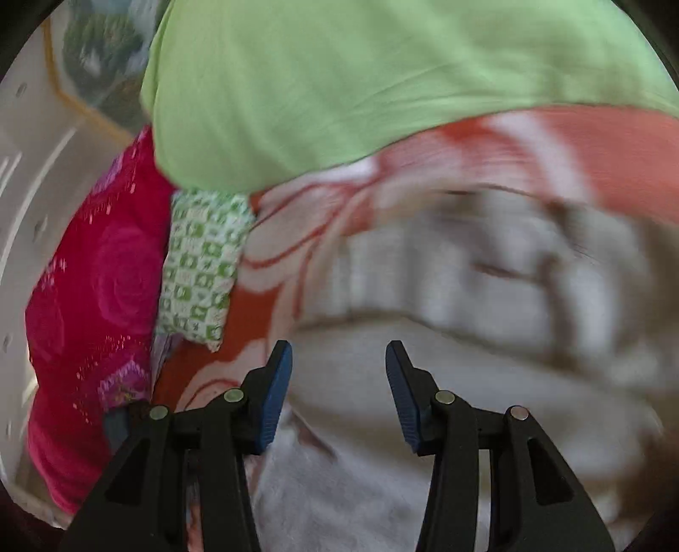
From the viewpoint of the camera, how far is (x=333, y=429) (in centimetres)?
19.2

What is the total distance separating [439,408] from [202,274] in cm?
55.1

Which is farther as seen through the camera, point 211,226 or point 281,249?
point 211,226

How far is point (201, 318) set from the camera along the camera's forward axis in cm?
51.0

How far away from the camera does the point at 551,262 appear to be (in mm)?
135

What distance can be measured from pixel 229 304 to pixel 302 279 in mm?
250

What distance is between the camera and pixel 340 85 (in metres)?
0.210

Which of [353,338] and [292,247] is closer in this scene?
[353,338]

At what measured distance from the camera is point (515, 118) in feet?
0.519

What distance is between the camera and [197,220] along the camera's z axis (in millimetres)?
517

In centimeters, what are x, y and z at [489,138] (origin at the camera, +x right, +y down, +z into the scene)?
(14.5, -13.5, 19.2)

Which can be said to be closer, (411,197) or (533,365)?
(533,365)

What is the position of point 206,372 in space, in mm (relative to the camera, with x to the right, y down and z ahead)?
(-280, 195, 485)

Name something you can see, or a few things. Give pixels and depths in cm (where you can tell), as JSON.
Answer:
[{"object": "pink floral cloth", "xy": [93, 306]}, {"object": "sweater", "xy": [467, 340], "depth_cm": 18.7}]

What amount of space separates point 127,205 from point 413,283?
0.628 m

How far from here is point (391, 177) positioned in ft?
0.940

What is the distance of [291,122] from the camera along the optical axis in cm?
28.3

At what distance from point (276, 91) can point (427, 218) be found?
0.219m
